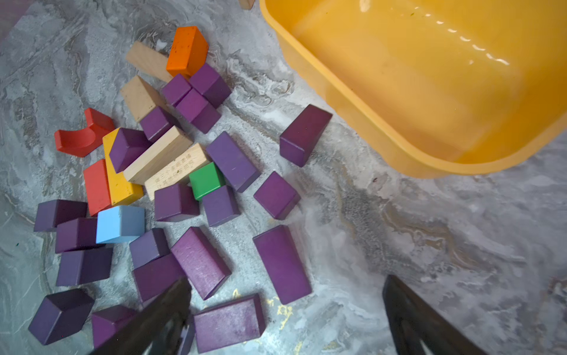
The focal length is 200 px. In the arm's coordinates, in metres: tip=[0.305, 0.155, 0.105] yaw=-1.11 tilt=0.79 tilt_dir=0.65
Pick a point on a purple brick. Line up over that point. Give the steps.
Purple brick: pixel (278, 197)
Where the gripper would land: (302, 266)
Error right in the picture: about -0.018 m
Error up in the picture: about 0.054 m
Picture right, in the arm's axes = (cos(yaw), sin(yaw)) = (cos(-1.11), sin(-1.11)) = (0.445, -0.896)
Picture up, in the arm's axes = (-sin(yaw), cos(yaw)) = (0.896, 0.445)
Move = error right * picture right + error up * picture up = -0.018 * (0.445, -0.896) + 0.054 * (0.896, 0.445) = (0.040, 0.040) m
Goal = tip + move = (0.305, 0.155) + (0.040, 0.040) = (0.345, 0.195) m
Distance to move = sqrt(0.040^2 + 0.040^2) = 0.057 m
Lined up before moving (within 0.02 m)? 0.057 >= 0.02, so no
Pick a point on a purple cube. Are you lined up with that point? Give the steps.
Purple cube: pixel (300, 137)
Where the gripper would land: (302, 266)
Error right in the picture: about 0.002 m
Error up in the picture: about 0.110 m
Picture right, in the arm's axes = (cos(yaw), sin(yaw)) = (cos(-1.11), sin(-1.11)) = (0.445, -0.896)
Picture up, in the arm's axes = (-sin(yaw), cos(yaw)) = (0.896, 0.445)
Move = error right * picture right + error up * picture up = 0.002 * (0.445, -0.896) + 0.110 * (0.896, 0.445) = (0.099, 0.047) m
Goal = tip + move = (0.305, 0.155) + (0.099, 0.047) = (0.404, 0.202) m
Distance to move = sqrt(0.099^2 + 0.047^2) = 0.110 m
Lined up (within 0.02 m)? 0.110 >= 0.02, so no
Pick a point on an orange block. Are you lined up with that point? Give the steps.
Orange block: pixel (190, 47)
Where the gripper would land: (302, 266)
Error right in the picture: about -0.129 m
Error up in the picture: about 0.228 m
Picture right, in the arm's axes = (cos(yaw), sin(yaw)) = (cos(-1.11), sin(-1.11)) = (0.445, -0.896)
Picture up, in the arm's axes = (-sin(yaw), cos(yaw)) = (0.896, 0.445)
Move = error right * picture right + error up * picture up = -0.129 * (0.445, -0.896) + 0.228 * (0.896, 0.445) = (0.147, 0.217) m
Goal = tip + move = (0.305, 0.155) + (0.147, 0.217) = (0.452, 0.372) m
Distance to move = sqrt(0.147^2 + 0.217^2) = 0.262 m
Lined up (within 0.02 m)? 0.262 >= 0.02, so no
